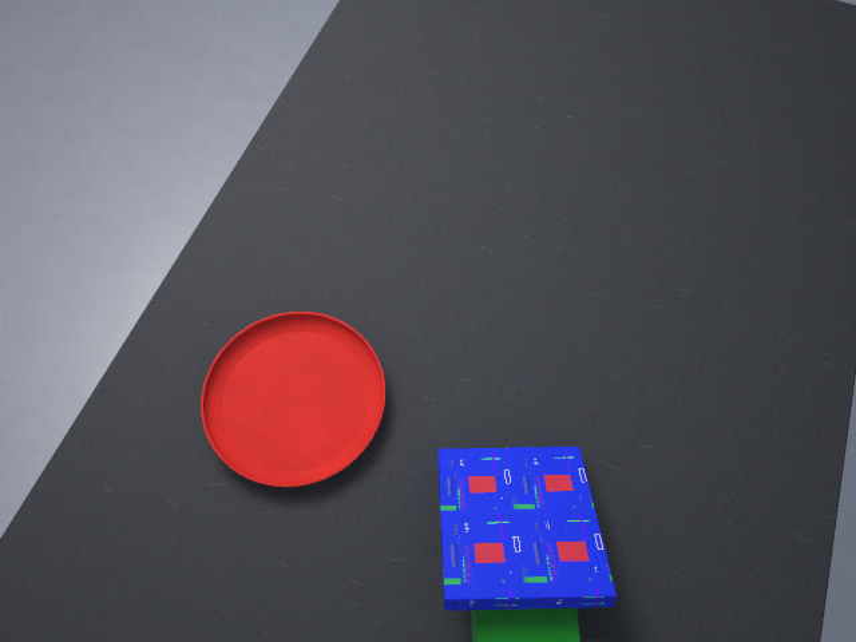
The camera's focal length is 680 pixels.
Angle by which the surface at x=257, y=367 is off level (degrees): 0
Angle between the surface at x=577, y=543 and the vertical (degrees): 64
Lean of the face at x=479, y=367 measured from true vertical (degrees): 90
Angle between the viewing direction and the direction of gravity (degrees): 25
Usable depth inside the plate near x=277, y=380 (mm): 12
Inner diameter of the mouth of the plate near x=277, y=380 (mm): 153
